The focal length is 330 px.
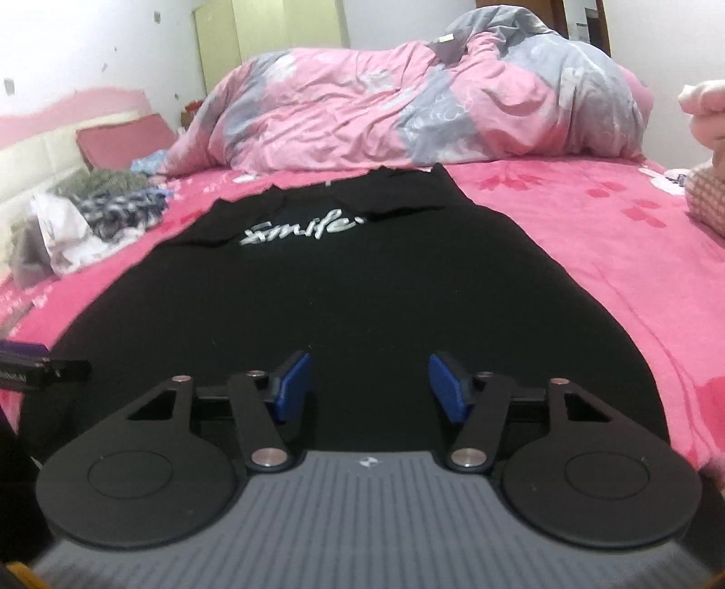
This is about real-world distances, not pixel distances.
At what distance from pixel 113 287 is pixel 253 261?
0.193 m

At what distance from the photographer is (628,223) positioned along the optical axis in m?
0.295

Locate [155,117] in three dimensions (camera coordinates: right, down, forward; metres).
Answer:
(-1.134, -0.856, 1.390)

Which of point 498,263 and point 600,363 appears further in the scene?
point 498,263

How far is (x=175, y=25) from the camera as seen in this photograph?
1.543 metres

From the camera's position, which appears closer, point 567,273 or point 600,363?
point 600,363

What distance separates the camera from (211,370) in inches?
7.28

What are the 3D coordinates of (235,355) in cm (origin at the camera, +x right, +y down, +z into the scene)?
(-8.4, 4.9, 19.9)

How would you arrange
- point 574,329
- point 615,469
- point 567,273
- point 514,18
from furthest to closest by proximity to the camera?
point 514,18 > point 567,273 > point 574,329 > point 615,469

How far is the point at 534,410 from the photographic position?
0.079m

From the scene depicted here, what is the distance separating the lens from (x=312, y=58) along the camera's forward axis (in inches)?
34.21

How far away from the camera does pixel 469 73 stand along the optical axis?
1.892ft

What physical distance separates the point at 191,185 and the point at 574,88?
100.8 cm

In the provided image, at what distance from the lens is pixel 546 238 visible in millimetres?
283

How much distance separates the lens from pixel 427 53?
2.609 ft

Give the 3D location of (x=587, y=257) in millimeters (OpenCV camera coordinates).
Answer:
(185, -18, 244)

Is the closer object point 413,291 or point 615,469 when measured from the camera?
point 615,469

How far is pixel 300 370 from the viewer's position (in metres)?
0.110

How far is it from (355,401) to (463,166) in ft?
1.698

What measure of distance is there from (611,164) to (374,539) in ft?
2.395

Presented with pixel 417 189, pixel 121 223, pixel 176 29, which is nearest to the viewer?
pixel 417 189

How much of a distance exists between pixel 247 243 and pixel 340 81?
71.1 cm

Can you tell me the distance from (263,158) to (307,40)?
164.9 centimetres
